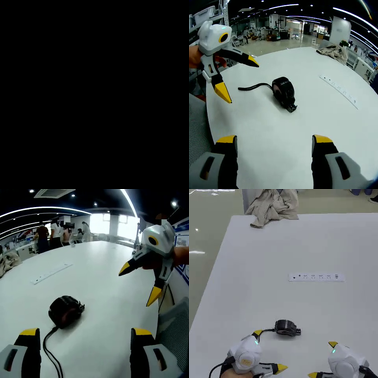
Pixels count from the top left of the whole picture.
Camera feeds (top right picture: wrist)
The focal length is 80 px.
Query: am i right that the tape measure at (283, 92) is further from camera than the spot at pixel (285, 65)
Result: No.
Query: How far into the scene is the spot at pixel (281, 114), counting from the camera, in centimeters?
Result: 27.3 centimeters.
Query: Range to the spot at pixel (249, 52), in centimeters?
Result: Roughly 266.6 centimeters from the viewpoint.
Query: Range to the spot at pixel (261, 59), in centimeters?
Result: Somewhere near 53.8 centimeters.
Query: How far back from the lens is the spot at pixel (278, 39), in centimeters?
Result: Somewhere near 406.4 centimeters.
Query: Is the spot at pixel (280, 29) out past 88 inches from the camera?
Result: Yes.
